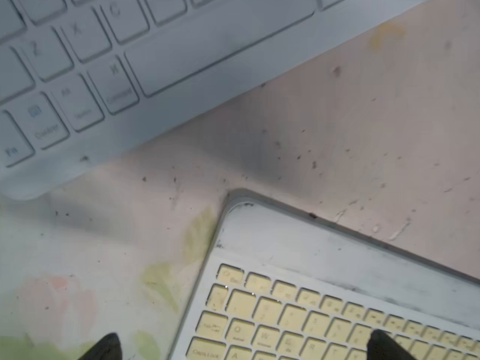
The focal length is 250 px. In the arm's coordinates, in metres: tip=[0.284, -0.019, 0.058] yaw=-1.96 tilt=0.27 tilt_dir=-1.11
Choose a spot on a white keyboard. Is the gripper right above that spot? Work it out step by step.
White keyboard: pixel (64, 53)
Spot straight below the gripper: (229, 266)
Error right in the picture ≈ -0.065 m
Error up in the picture ≈ 0.099 m
Picture right, in the arm's axes = (cos(yaw), sin(yaw)) = (cos(-1.96), sin(-1.96)) = (-0.379, -0.925)
Picture up, in the arm's axes = (-sin(yaw), cos(yaw)) = (0.925, -0.379)
Move = error right × picture right + error up × picture up = -0.065 × (-0.379, -0.925) + 0.099 × (0.925, -0.379) = (0.116, 0.023) m
Target = tip + move = (0.284, -0.019) + (0.116, 0.023) = (0.400, 0.004) m
Length of the move = √(0.116² + 0.023²) = 0.118 m
Lined up (within 0.02 m)? 0.118 ≥ 0.02, so no
